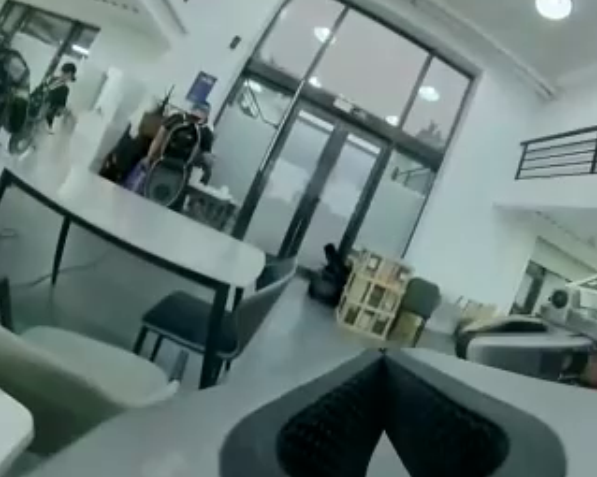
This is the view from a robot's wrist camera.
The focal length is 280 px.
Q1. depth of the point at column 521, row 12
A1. 2.56 m.

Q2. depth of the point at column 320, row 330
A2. 2.67 m.

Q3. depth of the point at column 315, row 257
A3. 4.31 m.

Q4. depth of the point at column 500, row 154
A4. 3.73 m.

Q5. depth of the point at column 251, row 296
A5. 1.01 m.

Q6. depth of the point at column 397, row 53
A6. 3.85 m.

